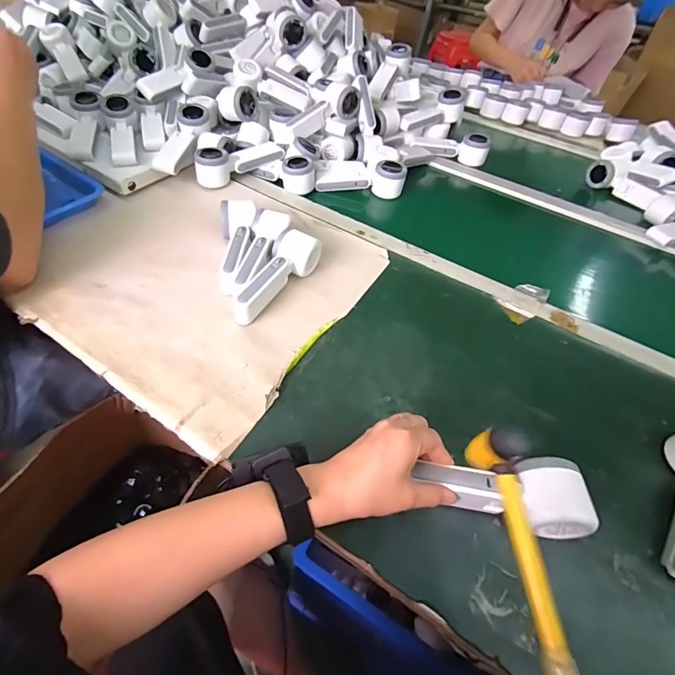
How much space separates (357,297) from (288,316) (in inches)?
4.14

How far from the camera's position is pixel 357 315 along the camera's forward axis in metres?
0.545

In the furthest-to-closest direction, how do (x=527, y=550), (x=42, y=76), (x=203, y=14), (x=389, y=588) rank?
(x=203, y=14), (x=42, y=76), (x=389, y=588), (x=527, y=550)

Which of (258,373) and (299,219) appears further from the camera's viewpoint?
(299,219)

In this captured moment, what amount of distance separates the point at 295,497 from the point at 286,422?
129 millimetres

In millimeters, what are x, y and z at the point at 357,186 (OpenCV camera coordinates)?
(35, -286, 735)

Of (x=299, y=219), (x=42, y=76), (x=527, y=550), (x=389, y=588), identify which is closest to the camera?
(x=527, y=550)

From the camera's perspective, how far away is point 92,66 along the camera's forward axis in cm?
72.4

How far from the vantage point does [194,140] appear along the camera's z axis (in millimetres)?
685

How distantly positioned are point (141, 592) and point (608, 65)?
186.5 centimetres

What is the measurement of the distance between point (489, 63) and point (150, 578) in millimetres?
1785

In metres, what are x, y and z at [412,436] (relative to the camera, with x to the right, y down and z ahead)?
(0.060, 0.081, 0.345)

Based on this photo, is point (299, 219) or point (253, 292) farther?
point (299, 219)

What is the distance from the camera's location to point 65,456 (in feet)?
2.380

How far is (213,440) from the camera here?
401mm

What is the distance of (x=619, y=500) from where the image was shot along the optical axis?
1.449 ft

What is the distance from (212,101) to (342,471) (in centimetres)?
73.4

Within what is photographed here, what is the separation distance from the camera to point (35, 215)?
45.8cm

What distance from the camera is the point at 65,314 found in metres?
0.468

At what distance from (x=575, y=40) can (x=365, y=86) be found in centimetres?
108.5

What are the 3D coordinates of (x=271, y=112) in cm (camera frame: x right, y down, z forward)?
(-13.3, -44.9, 74.8)

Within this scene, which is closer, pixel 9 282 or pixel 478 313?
pixel 9 282

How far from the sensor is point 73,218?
573 mm
